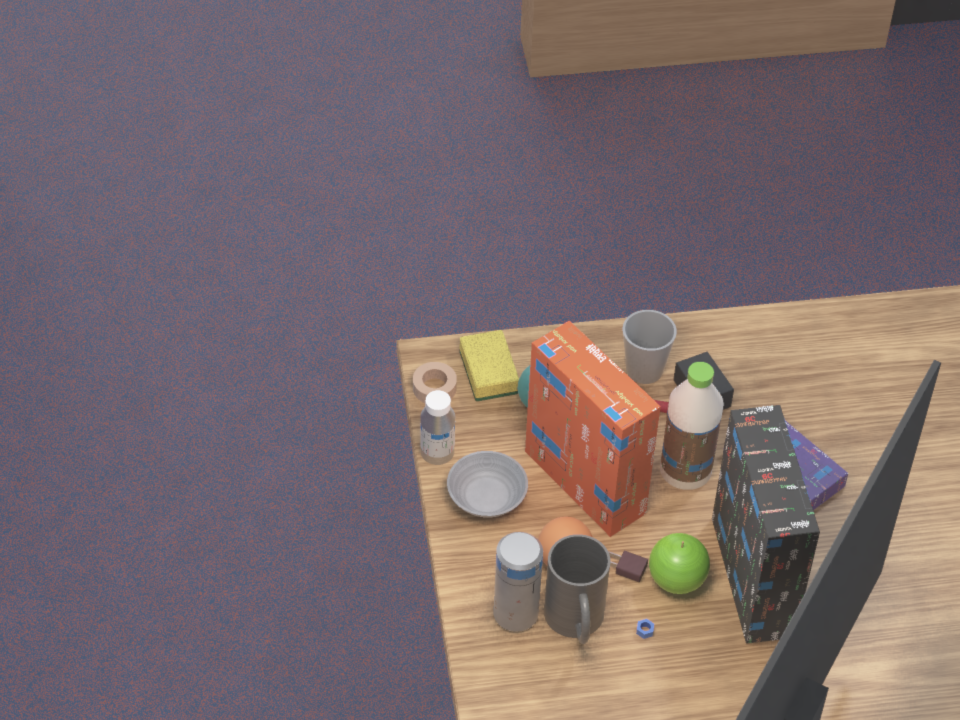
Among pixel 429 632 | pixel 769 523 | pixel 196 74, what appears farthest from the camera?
pixel 196 74

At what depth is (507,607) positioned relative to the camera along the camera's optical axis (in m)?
2.513

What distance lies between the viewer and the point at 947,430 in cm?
276.1

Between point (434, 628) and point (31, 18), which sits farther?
point (31, 18)

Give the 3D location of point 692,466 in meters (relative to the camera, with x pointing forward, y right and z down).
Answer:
(2.655, 0.259, 0.130)

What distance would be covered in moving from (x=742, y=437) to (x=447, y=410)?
378mm

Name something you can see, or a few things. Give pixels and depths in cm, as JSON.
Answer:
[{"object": "sponge", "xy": [489, 365], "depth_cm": 277.4}, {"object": "plug", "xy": [630, 565], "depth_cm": 259.7}]

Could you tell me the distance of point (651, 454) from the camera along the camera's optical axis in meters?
2.570

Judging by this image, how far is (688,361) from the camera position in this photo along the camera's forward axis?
2777 millimetres

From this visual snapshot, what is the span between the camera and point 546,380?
8.463 feet

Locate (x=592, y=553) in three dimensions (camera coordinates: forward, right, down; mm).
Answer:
(2527, 130, 224)

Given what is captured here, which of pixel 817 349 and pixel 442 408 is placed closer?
pixel 442 408

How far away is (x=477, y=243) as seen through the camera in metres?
4.229

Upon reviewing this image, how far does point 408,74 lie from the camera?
14.880 ft

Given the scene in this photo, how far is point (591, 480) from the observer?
102.73 inches

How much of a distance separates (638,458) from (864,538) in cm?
42.2

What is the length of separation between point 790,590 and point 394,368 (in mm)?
1647

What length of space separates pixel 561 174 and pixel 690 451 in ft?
5.877
